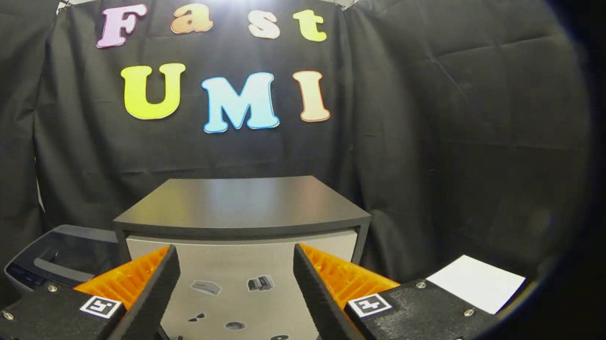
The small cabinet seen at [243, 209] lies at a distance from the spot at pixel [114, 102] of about 37.6 inches.
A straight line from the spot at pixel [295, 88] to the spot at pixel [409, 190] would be 30.0 inches long.
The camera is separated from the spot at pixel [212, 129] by 40.0 inches.
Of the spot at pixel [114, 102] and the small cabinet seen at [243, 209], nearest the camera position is the small cabinet seen at [243, 209].
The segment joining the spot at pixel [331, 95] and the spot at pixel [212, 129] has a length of 24.9 inches.
